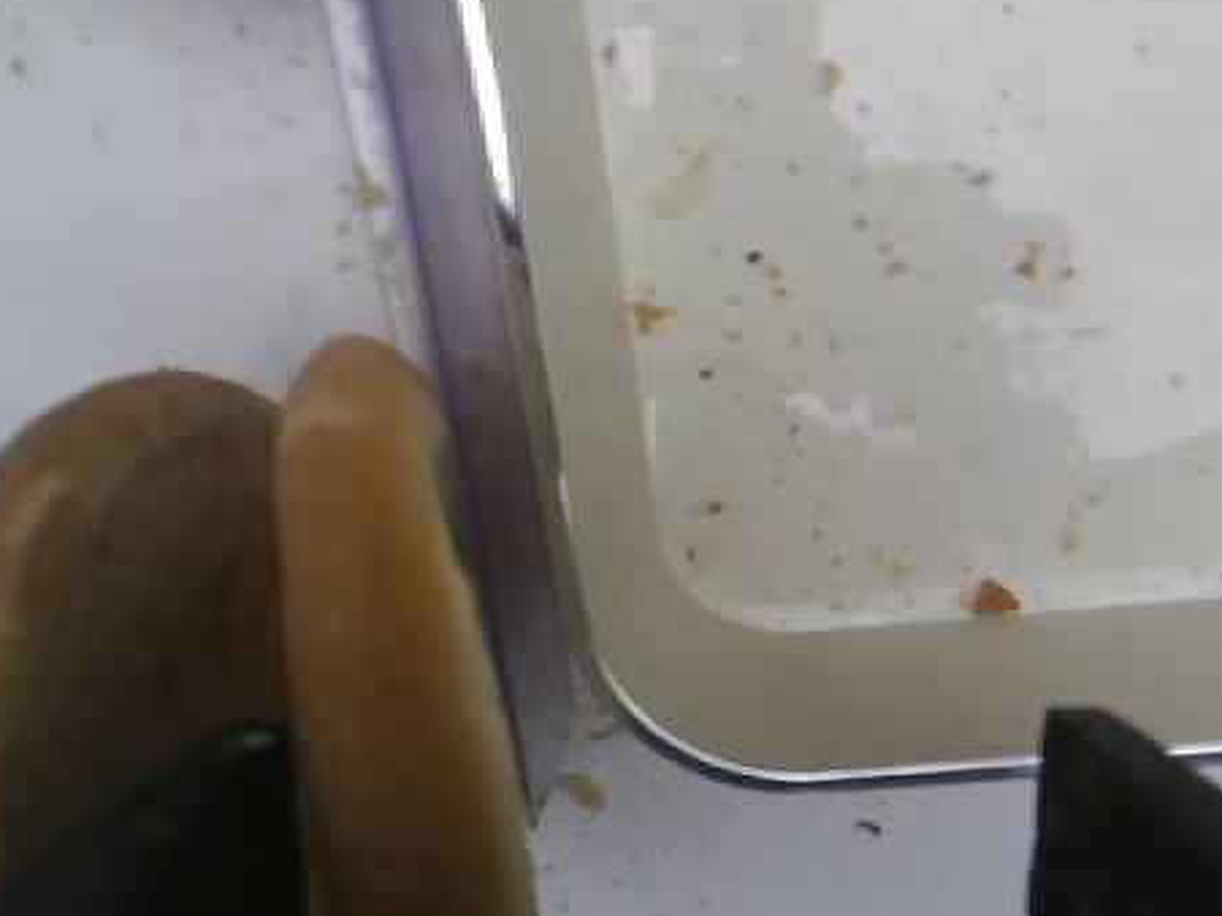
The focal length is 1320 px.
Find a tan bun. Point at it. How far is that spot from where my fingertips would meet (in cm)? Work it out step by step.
Where the fingertips would meet: at (669, 809), depth: about 12.1 cm
Tan bun: at (405, 741), depth: about 10.0 cm
Forward = object depth - fingertip depth = 10.0 - 12.1 = -2.1 cm
Right of the fingertips: about -2.0 cm
Down from the fingertips: about -1.0 cm
Total distance = sqrt(forward^2 + right^2 + down^2) = sqrt((-2.1)^2 + (-2.0)^2 + (-1.0)^2) = 3.1 cm
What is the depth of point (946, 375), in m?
0.176
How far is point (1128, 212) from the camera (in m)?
0.167
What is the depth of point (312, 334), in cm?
18.0
